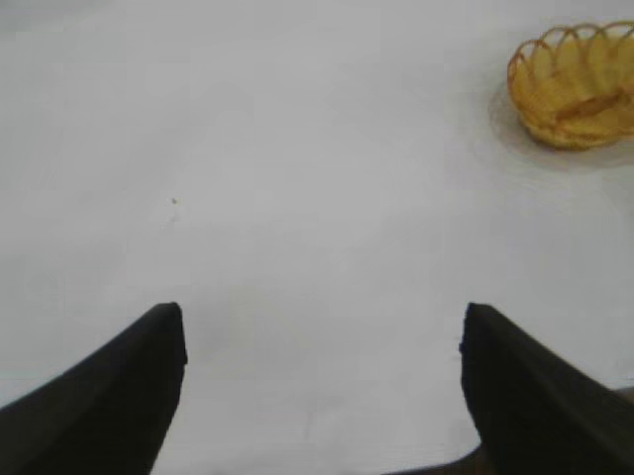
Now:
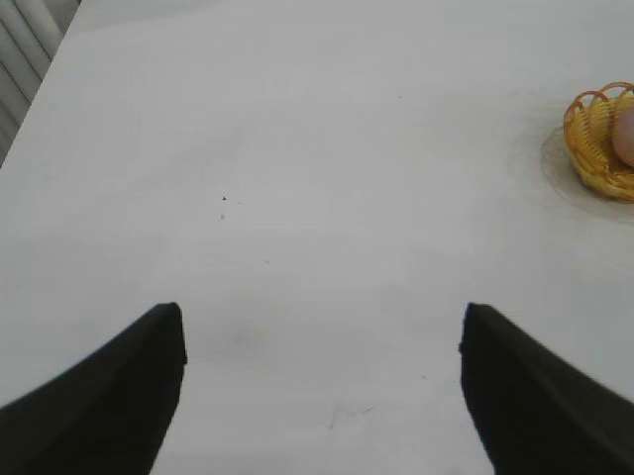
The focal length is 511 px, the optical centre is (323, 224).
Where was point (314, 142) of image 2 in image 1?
[260, 127]
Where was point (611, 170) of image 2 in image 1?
[558, 119]
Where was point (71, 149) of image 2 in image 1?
[5, 165]
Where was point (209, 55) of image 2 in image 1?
[140, 47]
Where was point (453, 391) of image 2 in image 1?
[424, 363]
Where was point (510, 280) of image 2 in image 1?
[470, 244]
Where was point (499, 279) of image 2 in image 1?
[459, 244]
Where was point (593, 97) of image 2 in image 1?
[534, 46]
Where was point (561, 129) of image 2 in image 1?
[505, 83]
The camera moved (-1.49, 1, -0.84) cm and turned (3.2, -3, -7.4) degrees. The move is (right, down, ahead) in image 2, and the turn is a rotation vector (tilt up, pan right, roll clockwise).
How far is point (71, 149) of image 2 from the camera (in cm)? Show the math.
Same point in image 1: (5, 165)
Lens distortion: small
Corrected for the turn = (5, 165) rotated by (-3.2, 3, 7.4) degrees = (51, 158)
Disparity in x = 51 − 71 = -20 px
Pixels from centre = 51 − 323 = -272 px
Depth = (focal length × move right − pixels from centre × move ahead) / disparity = (511 × (-1.49) − (-272) × (-0.84)) / (-20) = (-761.39 − 228.48) / (-20) = -989.87 / (-20) = 49.5 cm
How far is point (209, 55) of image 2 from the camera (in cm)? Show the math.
Same point in image 1: (140, 47)
Lens distortion: small
Corrected for the turn = (140, 47) rotated by (-3.2, 3, 7.4) degrees = (194, 61)
Disparity in x = 194 − 209 = -15 px
Pixels from centre = 194 − 323 = -129 px
Depth = (focal length × move right − pixels from centre × move ahead) / disparity = (511 × (-1.49) − (-129) × (-0.84)) / (-15) = (-761.39 − 108.36) / (-15) = -869.75 / (-15) = 58.0 cm
